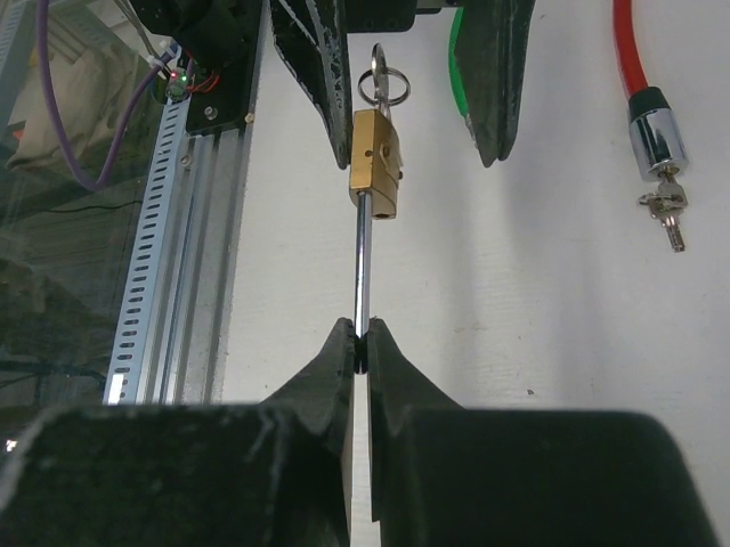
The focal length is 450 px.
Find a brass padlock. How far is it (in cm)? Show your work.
Pixel: (376, 173)
Edge pixels: (373, 215), (380, 112)
Size in the image = sqrt((380 - 373)^2 + (215 - 112)^2) = 103 px
Actual size: about 3.2 cm
Distance from the camera = focal length * actual size / size in the image = 450 * 3.2 / 103 = 14.0 cm
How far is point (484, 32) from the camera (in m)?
0.15
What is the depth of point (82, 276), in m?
0.55
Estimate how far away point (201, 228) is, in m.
0.42
